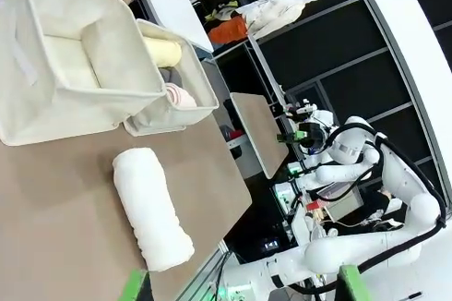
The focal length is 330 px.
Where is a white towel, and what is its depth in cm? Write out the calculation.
Pixel: (152, 207)
Opposite edges: (127, 149), (174, 266)
Span in the image = √((174 - 127)² + (266 - 149)²) = 126 px
Actual span ≈ 20.2 cm
Depth = focal length · actual span / span in the image = 330 · 20.2 / 126 = 52.9 cm
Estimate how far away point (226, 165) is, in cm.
109.5
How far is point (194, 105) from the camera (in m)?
0.742
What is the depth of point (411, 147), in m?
3.908
